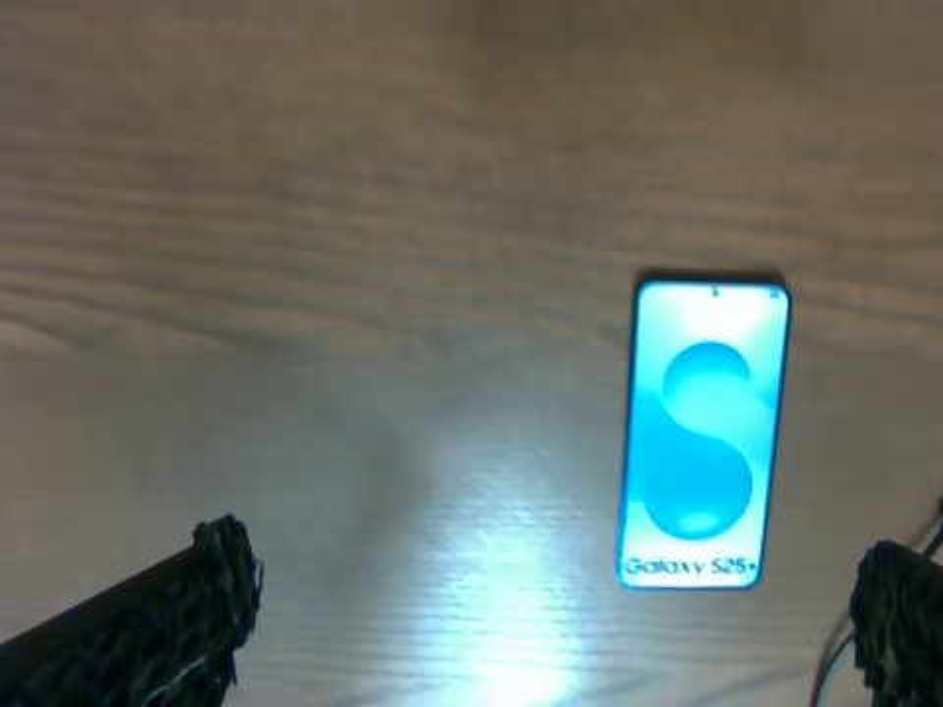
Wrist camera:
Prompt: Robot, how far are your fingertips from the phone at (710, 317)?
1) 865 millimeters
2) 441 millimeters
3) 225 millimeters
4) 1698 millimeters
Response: 3) 225 millimeters

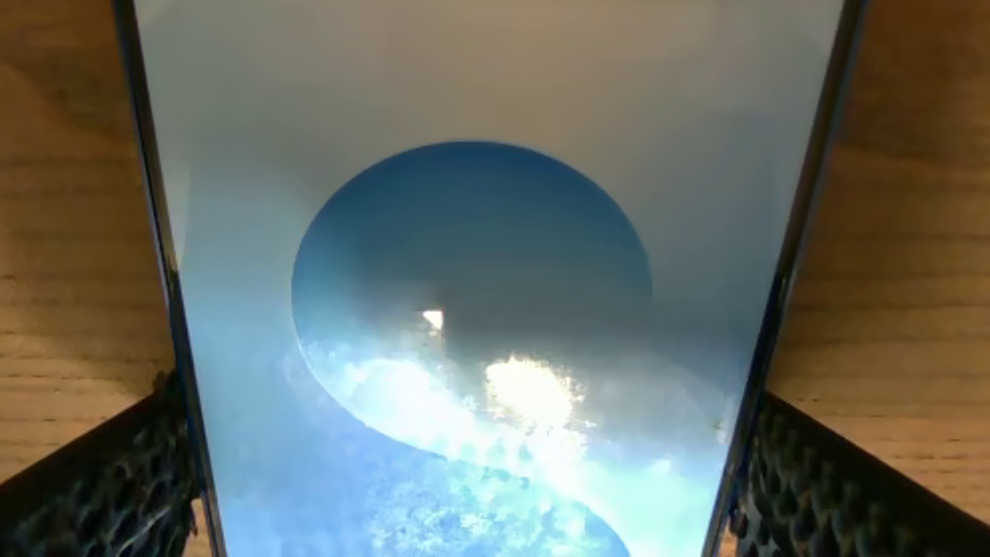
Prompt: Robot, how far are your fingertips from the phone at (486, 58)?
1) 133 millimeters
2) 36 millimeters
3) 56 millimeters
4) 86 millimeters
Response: 3) 56 millimeters

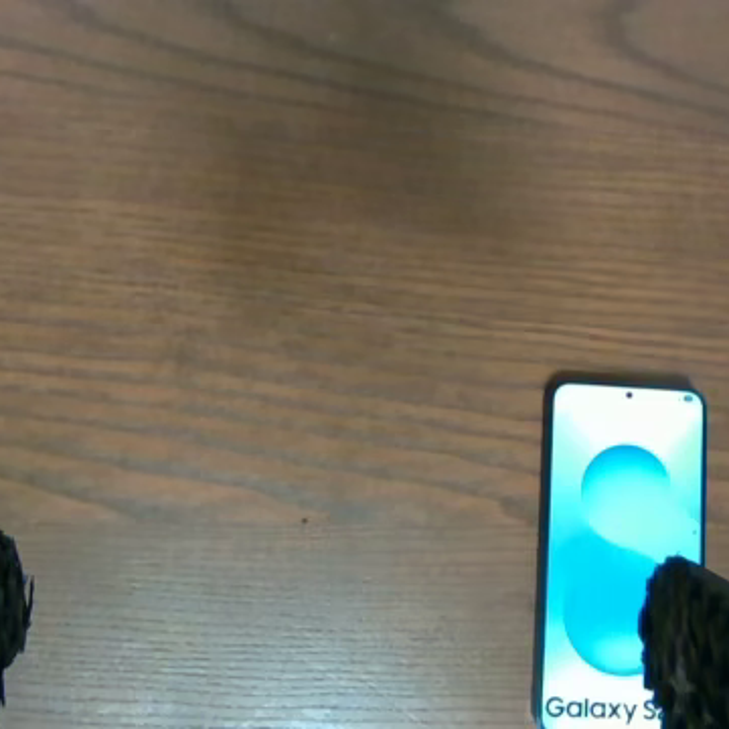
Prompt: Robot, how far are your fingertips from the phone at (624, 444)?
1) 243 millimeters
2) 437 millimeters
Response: 1) 243 millimeters

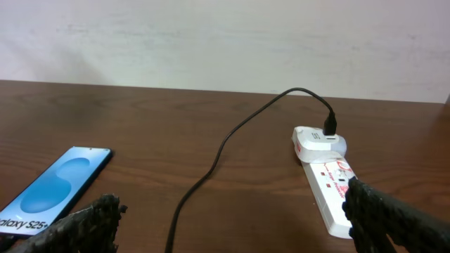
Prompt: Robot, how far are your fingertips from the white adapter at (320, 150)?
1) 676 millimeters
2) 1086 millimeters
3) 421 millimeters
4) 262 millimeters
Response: 4) 262 millimeters

